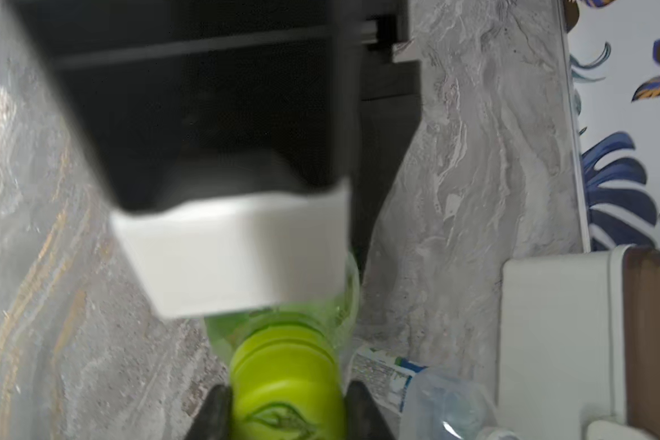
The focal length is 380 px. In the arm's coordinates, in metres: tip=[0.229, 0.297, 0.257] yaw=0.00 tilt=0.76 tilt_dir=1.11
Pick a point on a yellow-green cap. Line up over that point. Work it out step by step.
Yellow-green cap: pixel (282, 369)
Spot straight below the gripper: (293, 406)
Gap right in the picture ≈ -0.007 m
Gap up in the picture ≈ 0.010 m
Picture right, in the arm's axes = (cos(yaw), sin(yaw)) = (cos(0.00), sin(0.00)) = (1.000, 0.000)
Picture up, in the arm's axes = (-sin(yaw), cos(yaw)) = (0.000, 1.000)
Move = gap right · picture right + gap up · picture up = -0.007 · (1.000, 0.000) + 0.010 · (0.000, 1.000) = (-0.007, 0.010) m
New position = tip + move = (0.229, 0.297) + (-0.007, 0.010) = (0.222, 0.307) m
Length of the move = √((-0.007)² + 0.010²) = 0.012 m
Lined up to begin with (within 0.02 m)? 0.012 < 0.02, so yes
